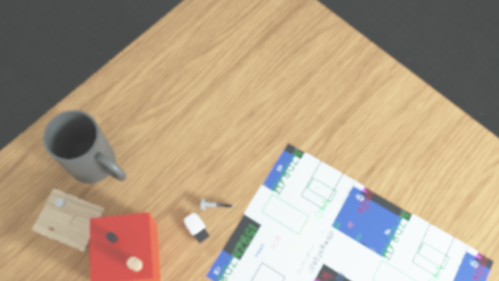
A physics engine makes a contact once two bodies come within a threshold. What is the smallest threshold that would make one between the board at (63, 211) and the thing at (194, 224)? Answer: 10 cm
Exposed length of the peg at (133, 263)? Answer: 2 cm
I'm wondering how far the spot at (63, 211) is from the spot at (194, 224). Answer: 17 cm
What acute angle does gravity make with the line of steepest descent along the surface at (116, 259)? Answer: 90°
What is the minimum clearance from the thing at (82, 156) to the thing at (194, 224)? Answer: 9 cm
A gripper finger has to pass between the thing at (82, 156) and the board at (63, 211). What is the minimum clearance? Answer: 2 cm
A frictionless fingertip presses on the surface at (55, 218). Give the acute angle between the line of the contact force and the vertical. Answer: 0°
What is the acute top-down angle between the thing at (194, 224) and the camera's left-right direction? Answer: 54°
